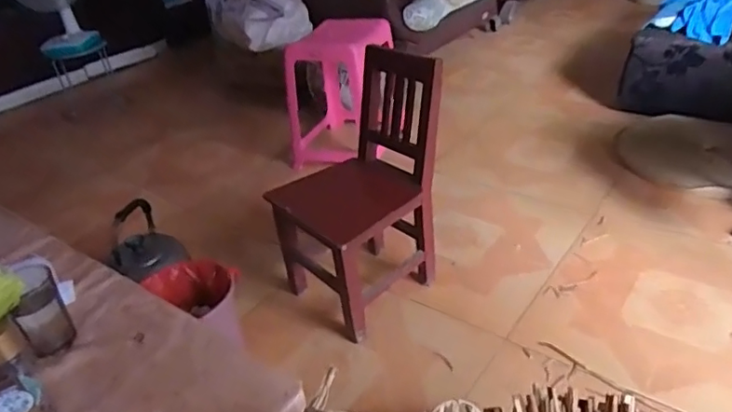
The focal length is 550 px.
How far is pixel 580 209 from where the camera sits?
1.611 m

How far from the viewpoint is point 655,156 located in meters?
1.790

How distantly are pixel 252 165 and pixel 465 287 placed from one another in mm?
1161

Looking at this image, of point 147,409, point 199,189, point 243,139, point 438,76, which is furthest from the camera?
point 243,139

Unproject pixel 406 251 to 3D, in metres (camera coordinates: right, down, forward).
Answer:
(0.112, 0.125, 1.521)

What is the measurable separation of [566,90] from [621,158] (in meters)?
0.710

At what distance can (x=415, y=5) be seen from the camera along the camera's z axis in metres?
2.268

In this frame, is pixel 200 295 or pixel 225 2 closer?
pixel 200 295

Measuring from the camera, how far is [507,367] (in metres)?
1.176

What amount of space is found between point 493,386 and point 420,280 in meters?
0.330

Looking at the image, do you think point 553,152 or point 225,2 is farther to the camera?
point 225,2

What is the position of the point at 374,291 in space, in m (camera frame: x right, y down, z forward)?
(0.020, 0.197, 1.267)

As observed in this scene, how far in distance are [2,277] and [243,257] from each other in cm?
100.1

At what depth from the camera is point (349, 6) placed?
2279 millimetres

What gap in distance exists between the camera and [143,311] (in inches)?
31.09

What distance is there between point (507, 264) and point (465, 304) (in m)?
0.186

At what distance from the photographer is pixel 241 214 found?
197.5 cm

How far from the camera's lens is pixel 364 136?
1349 mm

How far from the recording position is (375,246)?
1.515 m

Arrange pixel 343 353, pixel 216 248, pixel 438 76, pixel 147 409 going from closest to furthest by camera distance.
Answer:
pixel 147 409 < pixel 438 76 < pixel 343 353 < pixel 216 248

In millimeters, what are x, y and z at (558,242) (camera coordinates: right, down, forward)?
(516, 99, 1475)

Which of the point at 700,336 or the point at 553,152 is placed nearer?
the point at 700,336

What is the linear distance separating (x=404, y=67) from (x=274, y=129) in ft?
3.941
